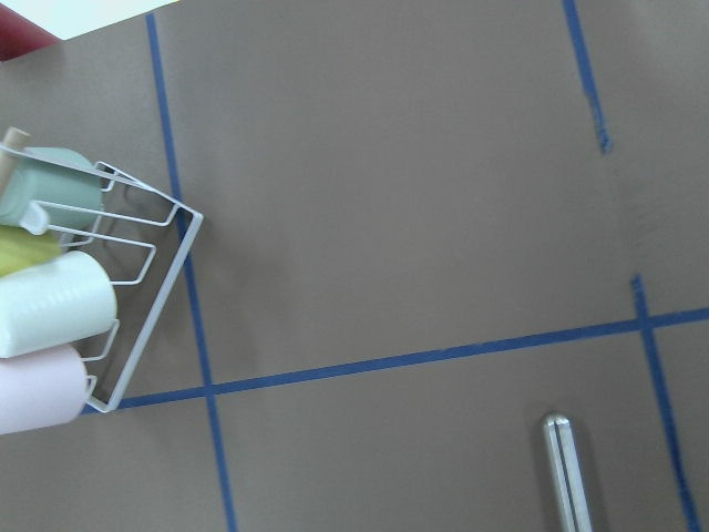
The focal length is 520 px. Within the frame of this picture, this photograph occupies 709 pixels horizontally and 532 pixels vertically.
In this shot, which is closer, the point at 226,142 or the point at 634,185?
the point at 634,185

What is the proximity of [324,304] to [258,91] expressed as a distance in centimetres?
22.3

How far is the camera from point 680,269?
1.371 feet

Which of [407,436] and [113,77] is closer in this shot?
[407,436]

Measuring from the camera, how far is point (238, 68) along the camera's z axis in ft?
1.710

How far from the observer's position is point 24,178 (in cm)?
39.5

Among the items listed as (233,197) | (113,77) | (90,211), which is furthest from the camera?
(113,77)

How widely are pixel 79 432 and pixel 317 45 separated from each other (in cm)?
47.0

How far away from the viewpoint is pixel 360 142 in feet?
1.598

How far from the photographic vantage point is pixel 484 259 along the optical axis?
1.494 feet

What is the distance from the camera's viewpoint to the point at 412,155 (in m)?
0.475

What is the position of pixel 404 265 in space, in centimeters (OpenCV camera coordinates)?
(4.6, -0.3, 47.2)

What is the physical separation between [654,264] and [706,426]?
13.4 cm

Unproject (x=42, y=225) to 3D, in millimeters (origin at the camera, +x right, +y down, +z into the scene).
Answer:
(-240, -33, 395)

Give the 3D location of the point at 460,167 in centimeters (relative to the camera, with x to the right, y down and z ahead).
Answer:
(9.5, -9.1, 46.4)

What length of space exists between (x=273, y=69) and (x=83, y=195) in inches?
8.47

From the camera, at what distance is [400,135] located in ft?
1.569

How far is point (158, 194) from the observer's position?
21.03 inches

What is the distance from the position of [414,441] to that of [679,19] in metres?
0.424

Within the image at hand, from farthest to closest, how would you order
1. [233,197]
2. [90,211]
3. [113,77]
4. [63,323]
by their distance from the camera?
[113,77]
[233,197]
[90,211]
[63,323]

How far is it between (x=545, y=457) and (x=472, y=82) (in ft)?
1.092

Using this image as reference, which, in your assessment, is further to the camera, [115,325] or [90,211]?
[115,325]

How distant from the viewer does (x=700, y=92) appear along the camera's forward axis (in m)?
0.420
